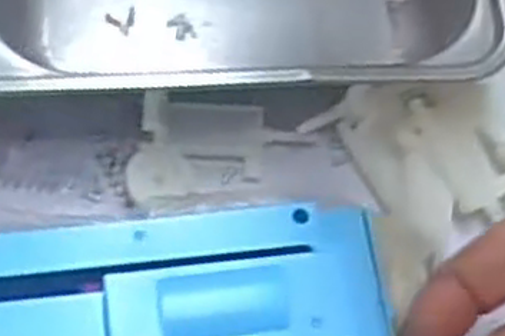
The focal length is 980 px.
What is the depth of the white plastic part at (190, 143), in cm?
32.4
